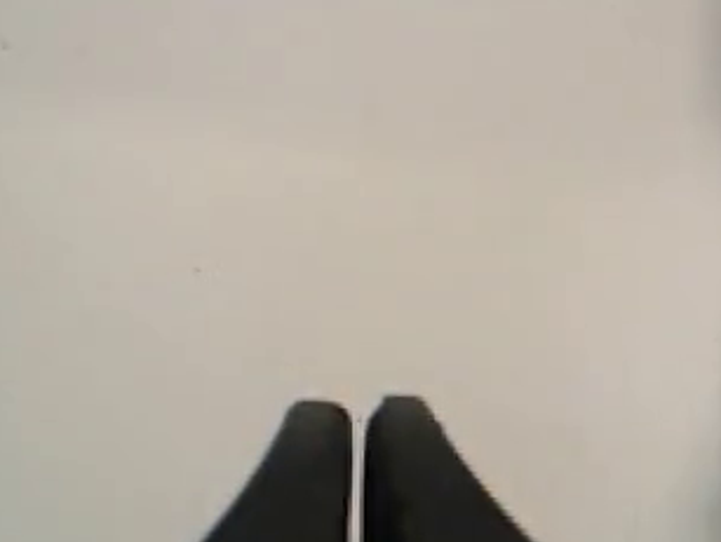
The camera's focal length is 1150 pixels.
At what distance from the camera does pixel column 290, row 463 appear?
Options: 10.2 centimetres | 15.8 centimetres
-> 10.2 centimetres
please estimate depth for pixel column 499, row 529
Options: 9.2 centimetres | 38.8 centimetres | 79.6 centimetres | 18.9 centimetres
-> 9.2 centimetres
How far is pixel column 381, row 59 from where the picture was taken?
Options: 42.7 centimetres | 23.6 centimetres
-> 42.7 centimetres
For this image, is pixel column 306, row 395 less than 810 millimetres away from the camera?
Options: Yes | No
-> Yes
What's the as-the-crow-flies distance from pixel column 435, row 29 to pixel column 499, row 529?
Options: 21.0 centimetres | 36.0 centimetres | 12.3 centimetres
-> 36.0 centimetres
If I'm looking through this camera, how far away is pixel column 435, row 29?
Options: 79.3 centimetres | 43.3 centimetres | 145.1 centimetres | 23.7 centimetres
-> 43.3 centimetres
